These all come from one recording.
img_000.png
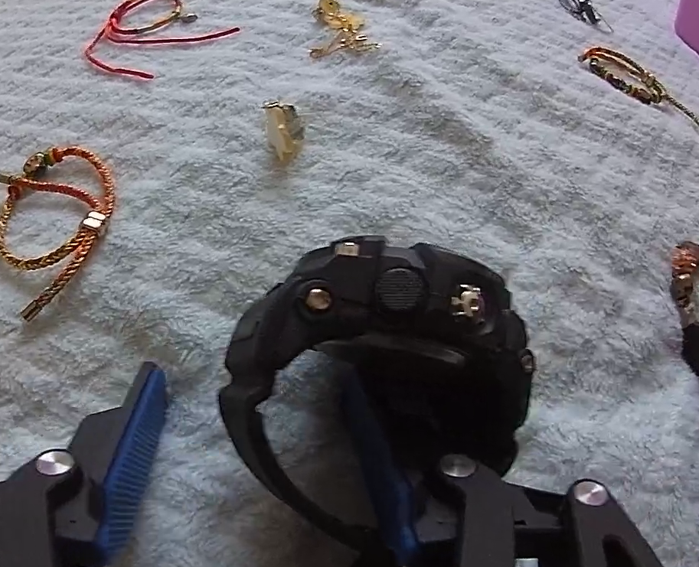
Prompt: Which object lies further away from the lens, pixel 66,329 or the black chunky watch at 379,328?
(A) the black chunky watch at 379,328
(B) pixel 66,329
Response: (B) pixel 66,329

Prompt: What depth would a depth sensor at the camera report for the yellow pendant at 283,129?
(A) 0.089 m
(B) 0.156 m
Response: (B) 0.156 m

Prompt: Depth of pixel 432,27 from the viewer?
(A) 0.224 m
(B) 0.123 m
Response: (A) 0.224 m

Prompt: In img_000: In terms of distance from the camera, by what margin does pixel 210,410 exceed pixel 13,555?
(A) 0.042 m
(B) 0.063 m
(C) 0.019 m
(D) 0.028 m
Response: (B) 0.063 m

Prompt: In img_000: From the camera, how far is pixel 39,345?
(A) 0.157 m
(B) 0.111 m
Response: (B) 0.111 m

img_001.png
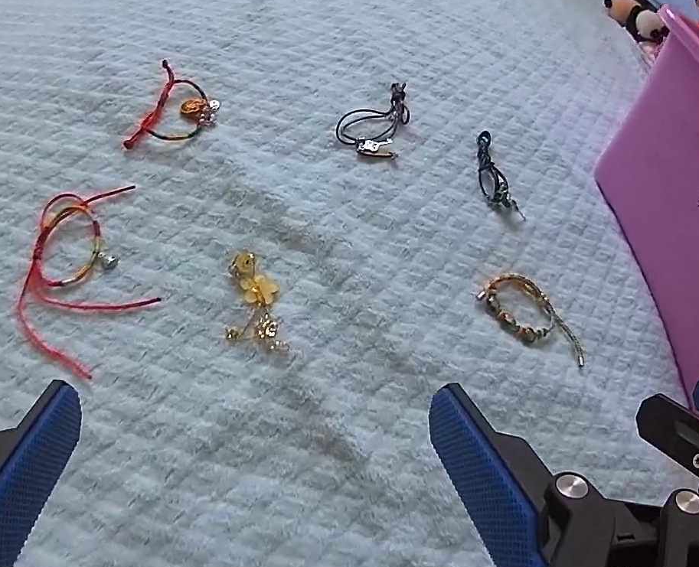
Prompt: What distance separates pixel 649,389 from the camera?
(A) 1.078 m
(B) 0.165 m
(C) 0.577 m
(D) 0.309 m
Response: (D) 0.309 m

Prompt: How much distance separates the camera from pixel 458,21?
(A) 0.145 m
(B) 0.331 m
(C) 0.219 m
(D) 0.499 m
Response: (D) 0.499 m

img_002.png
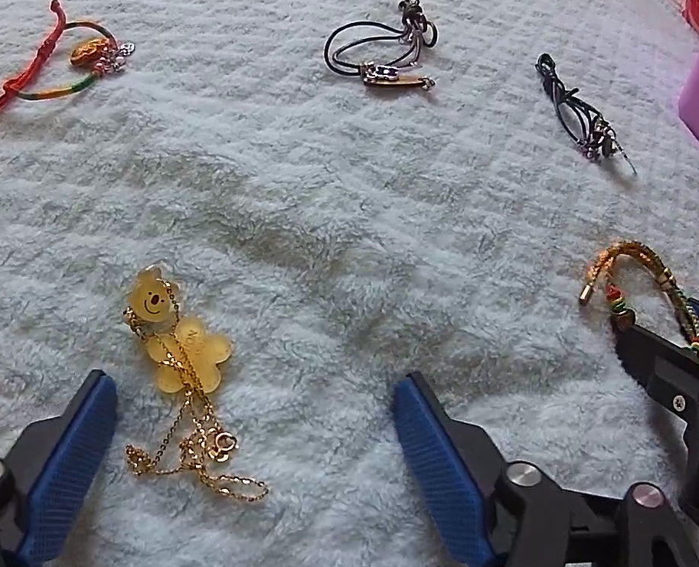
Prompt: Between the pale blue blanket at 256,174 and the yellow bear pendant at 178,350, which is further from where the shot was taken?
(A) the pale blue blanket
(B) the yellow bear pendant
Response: (A) the pale blue blanket

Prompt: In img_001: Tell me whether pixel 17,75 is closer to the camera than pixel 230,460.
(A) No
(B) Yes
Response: (A) No

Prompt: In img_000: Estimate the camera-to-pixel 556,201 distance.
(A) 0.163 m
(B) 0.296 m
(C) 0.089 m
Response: (A) 0.163 m

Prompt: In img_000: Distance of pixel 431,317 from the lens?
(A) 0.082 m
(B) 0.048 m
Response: (A) 0.082 m

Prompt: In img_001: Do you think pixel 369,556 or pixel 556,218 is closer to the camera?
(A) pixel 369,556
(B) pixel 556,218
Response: (A) pixel 369,556

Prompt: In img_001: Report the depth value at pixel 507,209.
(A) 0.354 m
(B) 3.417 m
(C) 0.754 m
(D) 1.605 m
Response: (A) 0.354 m

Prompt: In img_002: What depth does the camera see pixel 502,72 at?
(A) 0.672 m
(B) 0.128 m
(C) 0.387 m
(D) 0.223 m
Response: (D) 0.223 m

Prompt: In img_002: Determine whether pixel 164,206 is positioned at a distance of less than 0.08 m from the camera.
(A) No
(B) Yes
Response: (A) No

